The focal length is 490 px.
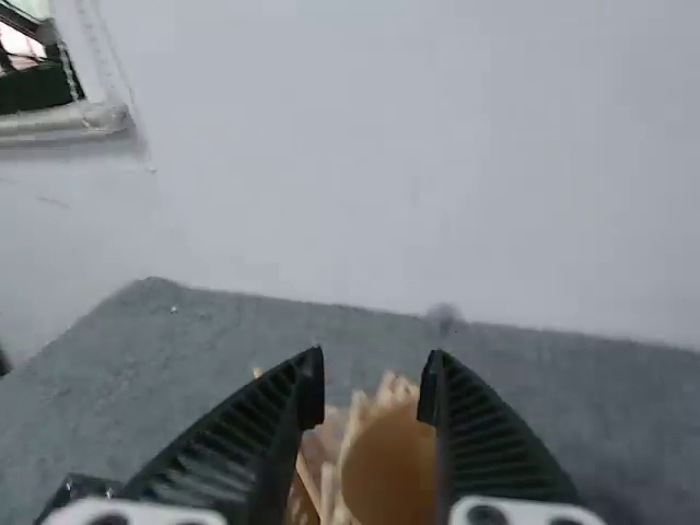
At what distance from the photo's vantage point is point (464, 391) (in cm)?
10.5

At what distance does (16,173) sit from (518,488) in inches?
33.60

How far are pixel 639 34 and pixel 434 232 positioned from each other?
0.772 feet

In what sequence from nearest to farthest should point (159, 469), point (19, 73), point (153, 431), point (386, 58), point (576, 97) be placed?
point (159, 469) → point (576, 97) → point (386, 58) → point (153, 431) → point (19, 73)

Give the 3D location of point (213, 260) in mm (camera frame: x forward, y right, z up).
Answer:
(660, -196, 3)

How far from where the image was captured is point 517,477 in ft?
0.269

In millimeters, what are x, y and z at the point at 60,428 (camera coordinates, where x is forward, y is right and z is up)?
(502, -305, -168)

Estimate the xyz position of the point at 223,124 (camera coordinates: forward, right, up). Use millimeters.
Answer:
(526, -146, 148)

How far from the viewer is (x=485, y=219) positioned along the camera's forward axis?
0.467m

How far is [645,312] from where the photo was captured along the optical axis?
44.8 cm

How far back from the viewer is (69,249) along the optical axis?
78.7 centimetres

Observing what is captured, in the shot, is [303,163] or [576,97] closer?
[576,97]

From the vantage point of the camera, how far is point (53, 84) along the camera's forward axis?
1.982 ft

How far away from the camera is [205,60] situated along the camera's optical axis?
490 mm

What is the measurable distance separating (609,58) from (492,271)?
0.216 metres

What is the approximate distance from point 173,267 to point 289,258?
20.5 centimetres

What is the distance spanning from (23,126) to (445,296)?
0.557 meters

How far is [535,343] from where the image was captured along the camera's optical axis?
1.557ft

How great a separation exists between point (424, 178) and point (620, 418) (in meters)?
0.261

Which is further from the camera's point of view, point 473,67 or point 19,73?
point 19,73

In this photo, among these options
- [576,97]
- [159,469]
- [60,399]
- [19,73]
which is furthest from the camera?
[19,73]

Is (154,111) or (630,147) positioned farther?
(154,111)

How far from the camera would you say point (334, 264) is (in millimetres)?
578
